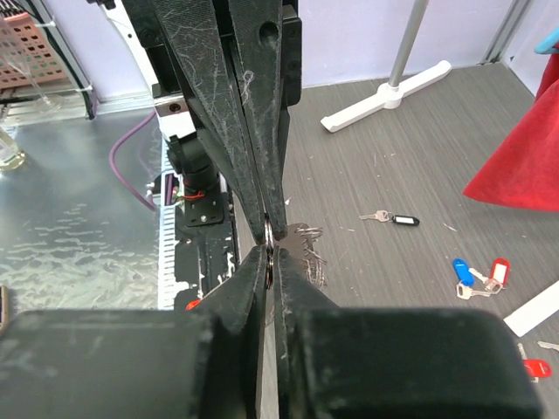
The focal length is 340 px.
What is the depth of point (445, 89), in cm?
79.8
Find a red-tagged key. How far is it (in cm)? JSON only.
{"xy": [538, 368], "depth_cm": 46.9}
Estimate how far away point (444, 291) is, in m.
0.54
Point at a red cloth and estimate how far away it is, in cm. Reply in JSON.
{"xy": [519, 178], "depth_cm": 43.0}
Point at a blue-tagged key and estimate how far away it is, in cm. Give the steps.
Pixel: (460, 266)
Opposite edges: (457, 258), (469, 286)
Span in the image = √((469 - 457)² + (286 - 258)²) = 30 px
True span ≈ 4.7 cm
Depth = focal length · true span / span in the image = 340 · 4.7 / 30 = 53.3 cm
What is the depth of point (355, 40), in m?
0.80
